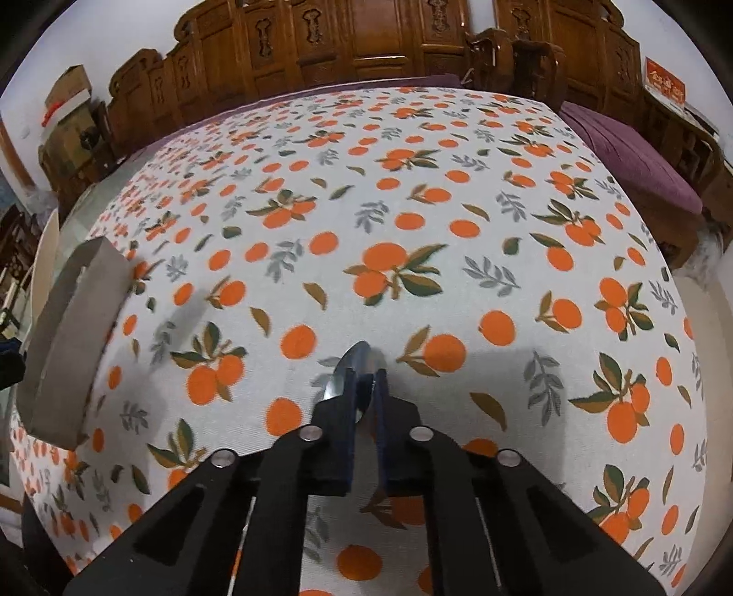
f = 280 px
Question: Does the surface at column 336, row 135 lie farther from the camera than the surface at column 228, row 346?
Answer: yes

Question: Please report the distance between the lens and the surface at column 363, row 361.
Answer: ~12.8 cm

Question: What's the z-distance of the surface at column 347, row 288 from the camera?
Answer: ~16.8 cm

